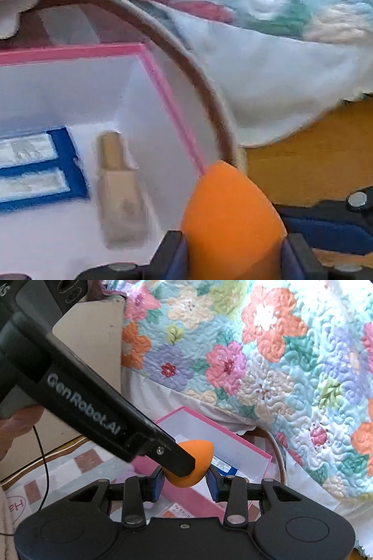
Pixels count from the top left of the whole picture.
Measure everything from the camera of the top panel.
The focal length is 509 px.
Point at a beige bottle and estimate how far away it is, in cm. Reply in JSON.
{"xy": [117, 191], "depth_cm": 41.9}
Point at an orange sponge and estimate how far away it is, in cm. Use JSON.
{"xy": [232, 244], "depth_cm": 14.6}
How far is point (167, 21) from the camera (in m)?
0.452
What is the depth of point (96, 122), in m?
0.486
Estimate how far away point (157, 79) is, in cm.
41.9
